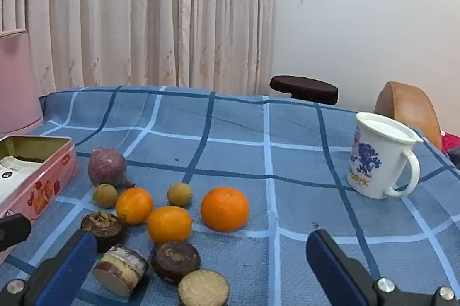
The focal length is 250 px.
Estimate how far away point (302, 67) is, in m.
2.306
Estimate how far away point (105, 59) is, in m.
1.230
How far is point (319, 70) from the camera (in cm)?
221.5
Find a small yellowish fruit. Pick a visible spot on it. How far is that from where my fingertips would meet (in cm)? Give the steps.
Where the fingertips would meet: at (201, 230), depth ≈ 12.9 cm
Small yellowish fruit: at (180, 193), depth ≈ 26.5 cm
Forward = object depth - fingertip depth = 26.5 - 12.9 = 13.6 cm
Right of the fingertips ≈ -2.1 cm
Down from the fingertips ≈ -0.1 cm
Total distance = √(forward² + right² + down²) = √(13.6² + (-2.1)² + (-0.1)²) = 13.8 cm
